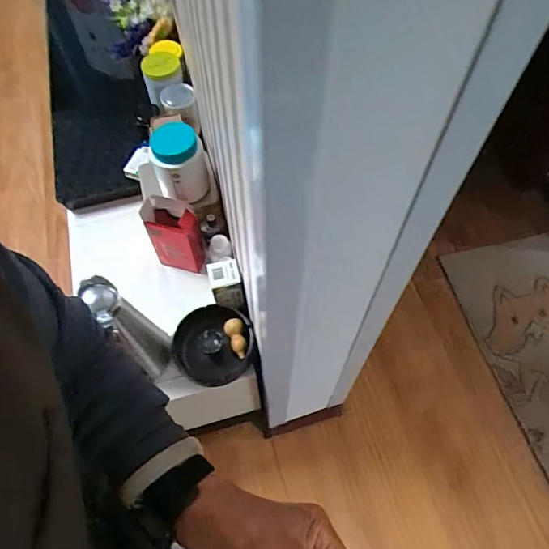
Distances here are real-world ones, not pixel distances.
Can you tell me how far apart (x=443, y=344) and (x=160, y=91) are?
1.140 m

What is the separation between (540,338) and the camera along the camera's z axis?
5.145 ft

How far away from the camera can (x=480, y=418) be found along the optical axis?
4.667 ft

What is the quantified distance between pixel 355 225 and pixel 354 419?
2.096 ft

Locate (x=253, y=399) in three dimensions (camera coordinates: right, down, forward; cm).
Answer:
(-6.0, 34.7, 130.2)

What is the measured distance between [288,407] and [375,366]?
0.993 feet

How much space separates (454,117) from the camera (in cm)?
41.3

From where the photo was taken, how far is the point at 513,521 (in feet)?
4.206

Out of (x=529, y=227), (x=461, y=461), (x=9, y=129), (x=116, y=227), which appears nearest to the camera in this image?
(x=116, y=227)

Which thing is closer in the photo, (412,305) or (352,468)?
(352,468)

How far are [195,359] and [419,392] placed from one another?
2.500ft

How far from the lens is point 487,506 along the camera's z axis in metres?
1.299

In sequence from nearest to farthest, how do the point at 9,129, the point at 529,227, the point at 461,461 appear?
the point at 461,461 → the point at 9,129 → the point at 529,227

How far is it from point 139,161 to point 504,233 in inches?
52.21

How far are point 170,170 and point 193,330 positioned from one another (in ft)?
1.149

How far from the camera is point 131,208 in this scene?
120.3cm

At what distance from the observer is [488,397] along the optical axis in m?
1.450

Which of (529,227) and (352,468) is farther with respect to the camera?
(529,227)

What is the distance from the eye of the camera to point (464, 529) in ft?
4.141

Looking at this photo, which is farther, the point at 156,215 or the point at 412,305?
the point at 412,305

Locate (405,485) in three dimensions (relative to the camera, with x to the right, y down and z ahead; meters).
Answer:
(0.364, 0.586, 1.304)

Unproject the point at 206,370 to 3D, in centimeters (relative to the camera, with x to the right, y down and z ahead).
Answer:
(-14.7, 20.6, 100.5)

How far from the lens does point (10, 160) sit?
1.592m
